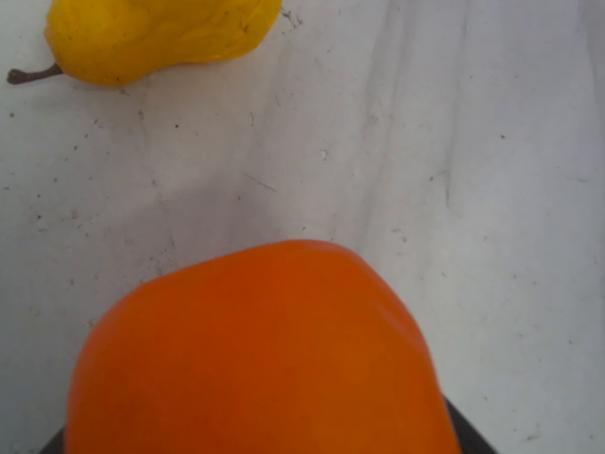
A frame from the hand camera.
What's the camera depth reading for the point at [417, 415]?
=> 69 millimetres or so.
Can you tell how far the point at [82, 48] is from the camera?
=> I'd estimate 104 millimetres.
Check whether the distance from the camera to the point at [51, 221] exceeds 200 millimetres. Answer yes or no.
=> No.
